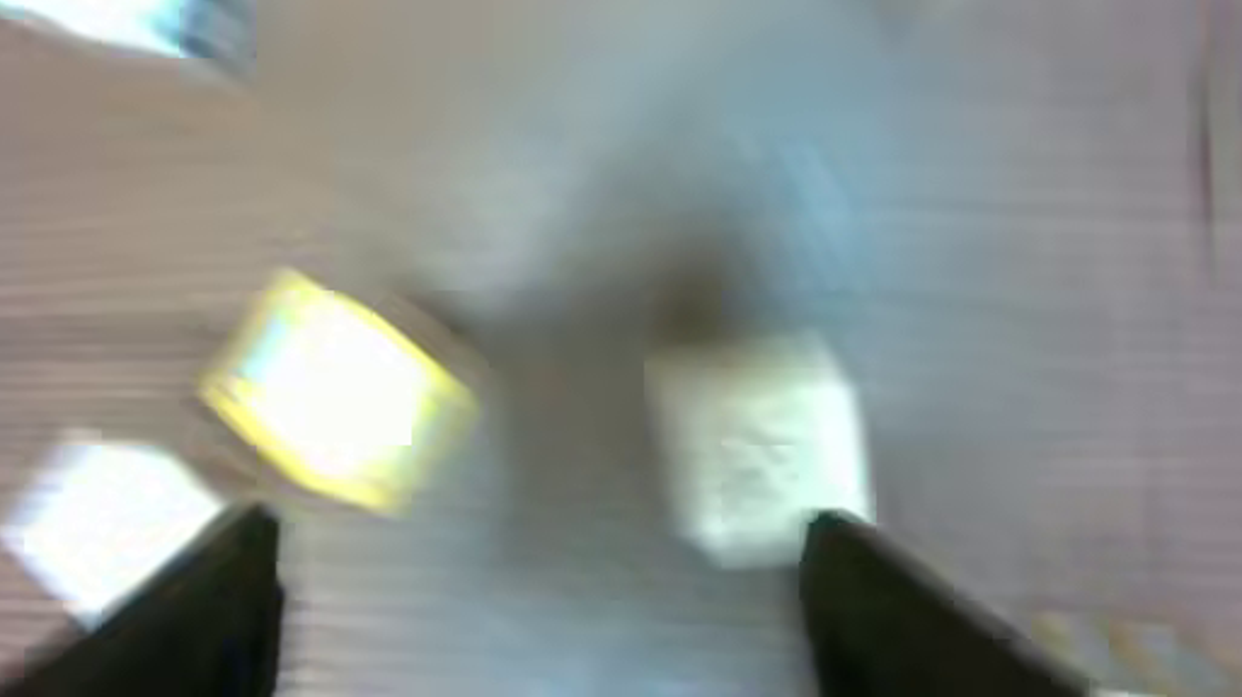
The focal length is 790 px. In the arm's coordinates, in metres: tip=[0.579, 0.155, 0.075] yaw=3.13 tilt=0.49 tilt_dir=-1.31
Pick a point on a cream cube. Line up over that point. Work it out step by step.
Cream cube: pixel (756, 441)
Where the gripper would land: (610, 437)
Gap right in the image ≈ 0.028 m
Gap up in the image ≈ 0.005 m
Image right, in the arm's axes = (cos(yaw), sin(yaw)) = (cos(3.13), sin(3.13)) = (-1.000, 0.012)
Image up, in the arm's axes = (-sin(yaw), cos(yaw)) = (-0.012, -1.000)
Move = gap right × image right + gap up × image up = 0.028 × (-1.000, 0.012) + 0.005 × (-0.012, -1.000) = (-0.028, -0.005) m
Target = tip + move = (0.579, 0.155) + (-0.028, -0.005) = (0.551, 0.150) m
Length of the move = √((-0.028)² + (-0.005)²) = 0.028 m
Lined up already (within 0.02 m)? 0.028 ≥ 0.02, so no
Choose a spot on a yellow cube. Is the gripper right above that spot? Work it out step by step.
Yellow cube: pixel (337, 388)
Where the gripper would land: (610, 437)
Gap right in the image ≈ -0.047 m
Gap up in the image ≈ 0.012 m
Image right, in the arm's axes = (cos(yaw), sin(yaw)) = (cos(3.13), sin(3.13)) = (-1.000, 0.012)
Image up, in the arm's axes = (-sin(yaw), cos(yaw)) = (-0.012, -1.000)
Move = gap right × image right + gap up × image up = -0.047 × (-1.000, 0.012) + 0.012 × (-0.012, -1.000) = (0.047, -0.013) m
Target = tip + move = (0.579, 0.155) + (0.047, -0.013) = (0.626, 0.142) m
Length of the move = √(0.047² + (-0.013)²) = 0.049 m
Lined up (within 0.02 m)? 0.049 ≥ 0.02, so no
